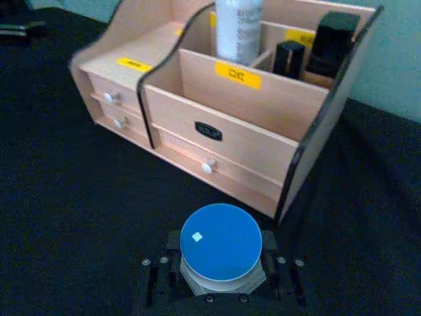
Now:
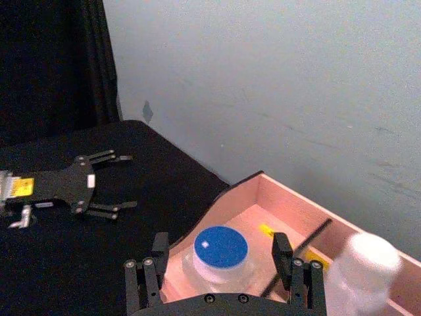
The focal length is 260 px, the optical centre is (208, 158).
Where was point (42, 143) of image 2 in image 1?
out of view
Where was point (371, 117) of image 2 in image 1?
out of view
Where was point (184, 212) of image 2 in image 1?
hidden
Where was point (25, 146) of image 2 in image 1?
out of view
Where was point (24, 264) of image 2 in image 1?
out of view
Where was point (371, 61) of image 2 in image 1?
out of view
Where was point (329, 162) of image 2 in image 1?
out of view
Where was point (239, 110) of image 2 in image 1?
out of view
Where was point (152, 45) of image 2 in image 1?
out of view
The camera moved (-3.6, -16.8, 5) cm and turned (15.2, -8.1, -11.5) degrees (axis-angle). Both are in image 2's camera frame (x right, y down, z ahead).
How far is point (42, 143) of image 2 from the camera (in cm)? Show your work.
Match in image 1: out of view, so can't triangulate
Depth by eye ≈ 69.1 cm
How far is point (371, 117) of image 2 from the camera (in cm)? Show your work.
Match in image 1: out of view, so can't triangulate
Depth by eye ≈ 30.7 cm
